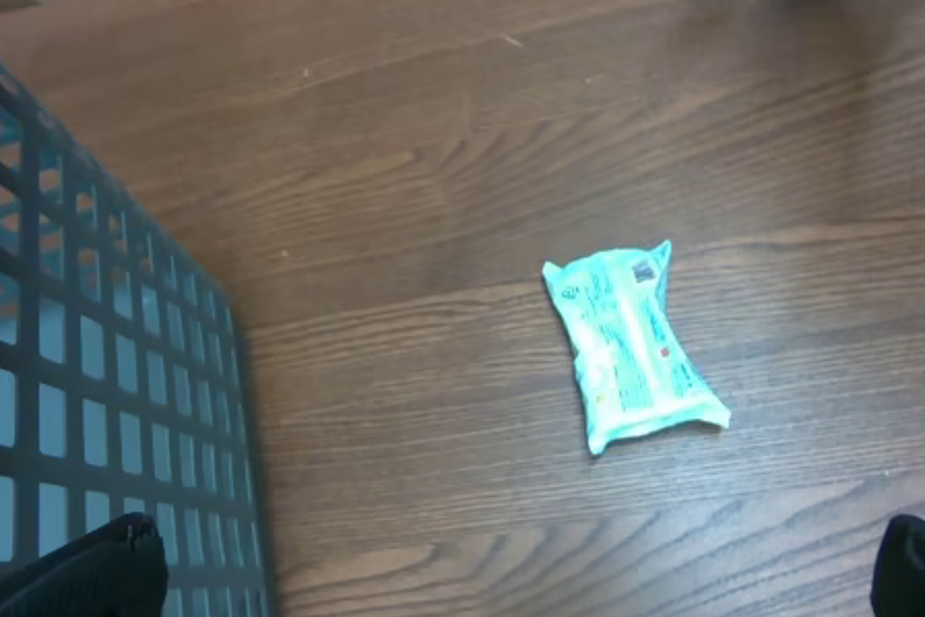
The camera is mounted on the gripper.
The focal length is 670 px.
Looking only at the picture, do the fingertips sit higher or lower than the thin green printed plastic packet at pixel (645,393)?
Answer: Lower
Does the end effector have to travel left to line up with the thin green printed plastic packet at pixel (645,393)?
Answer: No
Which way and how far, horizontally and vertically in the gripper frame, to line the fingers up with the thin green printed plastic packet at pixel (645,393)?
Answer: Right: 80 millimetres, then down: 141 millimetres
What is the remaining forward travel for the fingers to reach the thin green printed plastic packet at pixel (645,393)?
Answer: 261 millimetres
